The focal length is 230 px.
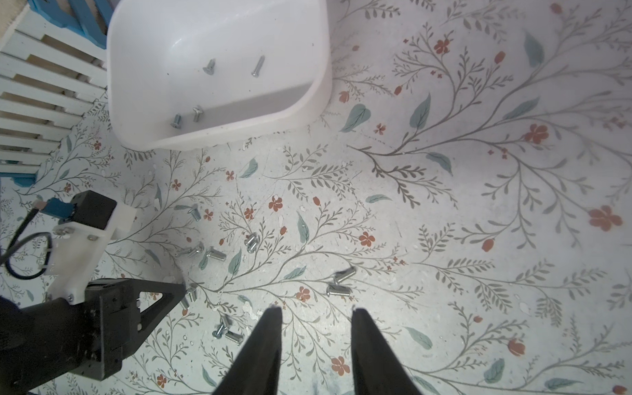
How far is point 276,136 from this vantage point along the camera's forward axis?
0.857 ft

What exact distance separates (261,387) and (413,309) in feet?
0.628

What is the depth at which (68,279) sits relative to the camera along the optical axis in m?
0.203

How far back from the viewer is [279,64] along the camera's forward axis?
256 mm

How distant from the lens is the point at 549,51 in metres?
0.188

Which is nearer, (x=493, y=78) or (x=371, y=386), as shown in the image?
(x=371, y=386)

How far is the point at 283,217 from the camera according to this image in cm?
25.8

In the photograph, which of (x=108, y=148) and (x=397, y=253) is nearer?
(x=397, y=253)

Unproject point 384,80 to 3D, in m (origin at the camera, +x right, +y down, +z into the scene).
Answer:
(0.068, -0.109, 0.226)

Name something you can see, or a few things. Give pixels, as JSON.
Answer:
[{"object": "box", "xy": [323, 62]}]

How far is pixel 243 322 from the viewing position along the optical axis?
0.272m

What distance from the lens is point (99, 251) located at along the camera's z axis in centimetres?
22.1

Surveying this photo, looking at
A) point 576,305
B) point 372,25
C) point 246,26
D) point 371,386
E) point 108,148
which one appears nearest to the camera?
point 371,386

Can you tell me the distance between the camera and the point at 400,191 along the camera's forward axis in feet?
0.727

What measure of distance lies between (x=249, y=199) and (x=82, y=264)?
15.8cm

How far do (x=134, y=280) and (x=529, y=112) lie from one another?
14.96 inches

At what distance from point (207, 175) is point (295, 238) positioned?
137 millimetres

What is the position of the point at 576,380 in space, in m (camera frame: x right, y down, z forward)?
(0.204, 0.134, 0.183)
